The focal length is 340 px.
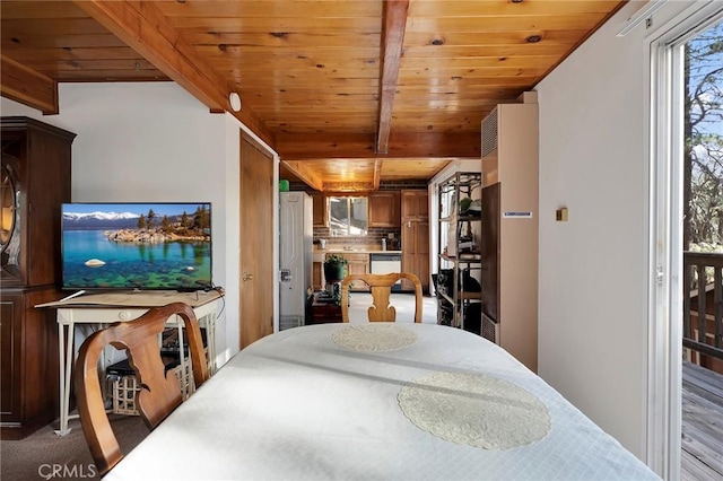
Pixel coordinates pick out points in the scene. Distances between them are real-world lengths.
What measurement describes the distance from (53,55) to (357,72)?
1862 mm

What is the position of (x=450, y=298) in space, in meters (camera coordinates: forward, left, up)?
(3.28, -0.85, -0.56)

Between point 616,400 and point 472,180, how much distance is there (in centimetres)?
211

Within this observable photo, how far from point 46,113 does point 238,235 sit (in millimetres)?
1572

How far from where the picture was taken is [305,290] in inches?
177

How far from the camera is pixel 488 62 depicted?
2.11 meters

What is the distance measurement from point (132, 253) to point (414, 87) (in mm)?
2213

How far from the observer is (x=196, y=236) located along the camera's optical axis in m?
2.22

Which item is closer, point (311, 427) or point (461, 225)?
point (311, 427)

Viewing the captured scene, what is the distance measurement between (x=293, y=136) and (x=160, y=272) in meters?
2.00

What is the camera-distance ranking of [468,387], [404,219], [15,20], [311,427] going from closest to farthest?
1. [311,427]
2. [468,387]
3. [15,20]
4. [404,219]

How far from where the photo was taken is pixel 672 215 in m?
1.43

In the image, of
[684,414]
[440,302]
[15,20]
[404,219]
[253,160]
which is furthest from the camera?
[404,219]

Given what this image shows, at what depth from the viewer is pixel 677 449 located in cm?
144

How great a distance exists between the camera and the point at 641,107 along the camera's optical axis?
4.87 ft

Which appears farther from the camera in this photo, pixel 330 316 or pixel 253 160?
pixel 330 316

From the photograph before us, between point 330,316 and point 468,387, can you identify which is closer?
point 468,387

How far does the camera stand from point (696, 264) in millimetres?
2244

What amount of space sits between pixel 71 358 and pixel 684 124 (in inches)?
135

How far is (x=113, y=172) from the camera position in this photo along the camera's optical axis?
2434 millimetres

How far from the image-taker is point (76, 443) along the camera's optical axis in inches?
79.6

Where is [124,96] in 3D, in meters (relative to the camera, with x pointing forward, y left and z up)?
(2.45, 1.69, 1.03)

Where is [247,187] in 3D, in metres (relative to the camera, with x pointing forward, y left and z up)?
(2.89, 0.96, 0.44)
